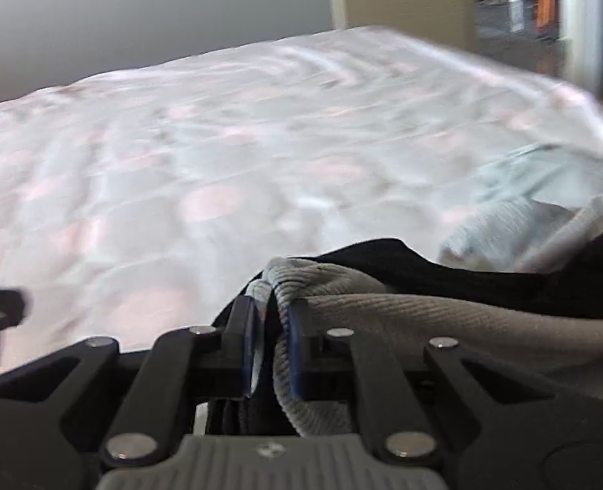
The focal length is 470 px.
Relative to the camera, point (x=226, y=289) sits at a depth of 0.401 m.
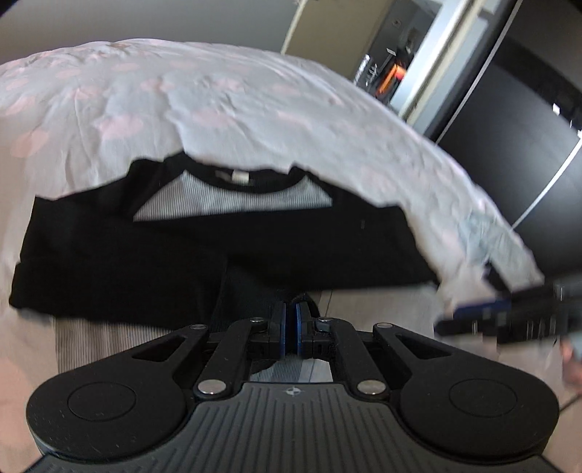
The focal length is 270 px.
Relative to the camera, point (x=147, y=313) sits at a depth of 0.178 m.
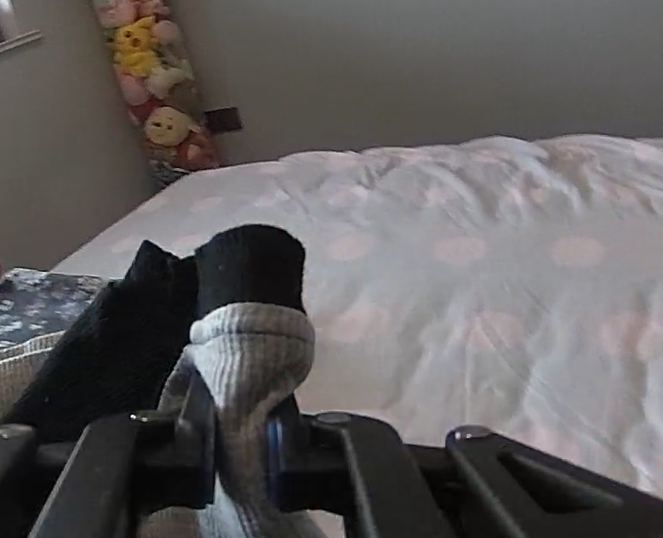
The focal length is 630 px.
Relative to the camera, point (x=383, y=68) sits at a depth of 1.926 m.
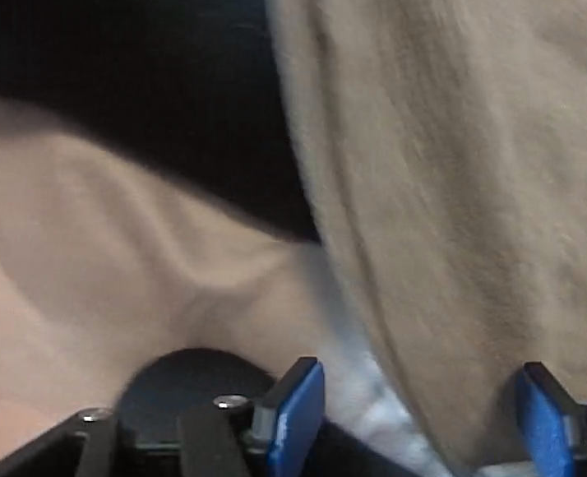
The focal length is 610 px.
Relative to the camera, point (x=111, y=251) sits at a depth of 0.184 m.
